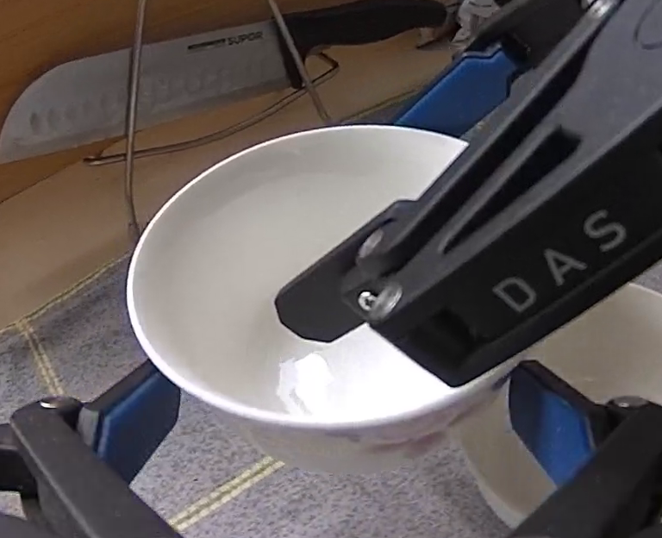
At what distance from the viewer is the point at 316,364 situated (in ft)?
0.602

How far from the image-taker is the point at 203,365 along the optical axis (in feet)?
0.523

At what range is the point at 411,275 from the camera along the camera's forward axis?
0.321ft

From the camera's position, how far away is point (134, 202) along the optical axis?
0.381 metres

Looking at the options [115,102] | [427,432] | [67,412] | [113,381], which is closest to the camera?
[67,412]

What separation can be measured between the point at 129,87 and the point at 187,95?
0.035 m

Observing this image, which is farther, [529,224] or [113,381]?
[113,381]

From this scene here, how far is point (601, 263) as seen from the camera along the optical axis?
79 mm

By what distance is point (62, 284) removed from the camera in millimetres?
338

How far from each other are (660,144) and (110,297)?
303 mm

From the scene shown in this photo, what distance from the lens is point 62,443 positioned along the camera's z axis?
0.089 metres

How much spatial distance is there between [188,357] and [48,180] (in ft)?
1.034

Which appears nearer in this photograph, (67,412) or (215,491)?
(67,412)

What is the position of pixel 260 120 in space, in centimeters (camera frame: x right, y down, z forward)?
(-4.8, -10.0, 42.8)

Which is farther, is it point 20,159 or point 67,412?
point 20,159

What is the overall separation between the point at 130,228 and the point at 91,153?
49 mm

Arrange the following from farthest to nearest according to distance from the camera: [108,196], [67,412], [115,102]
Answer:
[108,196] → [115,102] → [67,412]

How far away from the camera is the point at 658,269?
1.000 feet

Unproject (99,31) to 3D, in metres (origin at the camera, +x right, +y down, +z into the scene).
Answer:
(-0.125, -0.125, 0.311)

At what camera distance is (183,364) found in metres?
0.145

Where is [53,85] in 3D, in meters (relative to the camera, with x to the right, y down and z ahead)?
(-0.144, -0.092, 0.302)

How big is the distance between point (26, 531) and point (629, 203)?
0.082m

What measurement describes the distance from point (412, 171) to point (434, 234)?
91mm
